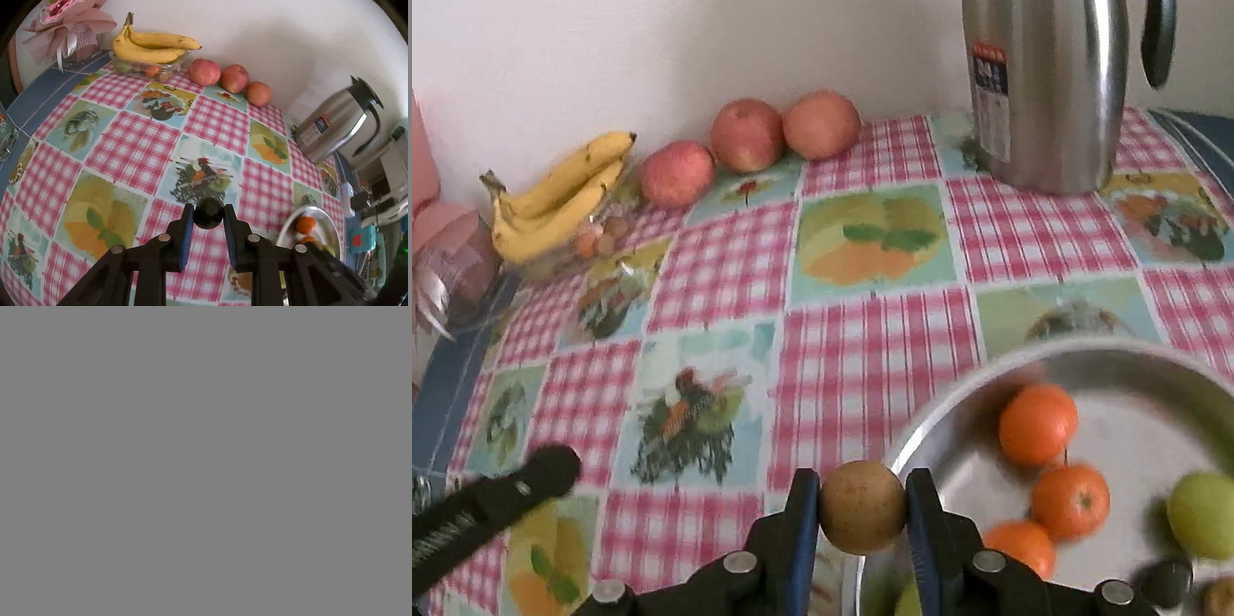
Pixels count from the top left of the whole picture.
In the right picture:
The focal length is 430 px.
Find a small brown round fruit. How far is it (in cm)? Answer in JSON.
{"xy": [864, 507], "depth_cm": 10.5}
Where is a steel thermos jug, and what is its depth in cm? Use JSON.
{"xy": [1048, 45], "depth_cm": 19.7}
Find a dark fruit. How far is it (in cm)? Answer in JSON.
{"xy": [1169, 581], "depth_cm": 13.8}
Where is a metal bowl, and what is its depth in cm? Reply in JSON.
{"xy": [1126, 353], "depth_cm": 18.7}
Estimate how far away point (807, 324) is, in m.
0.279
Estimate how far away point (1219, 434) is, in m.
0.165
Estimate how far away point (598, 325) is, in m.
0.335
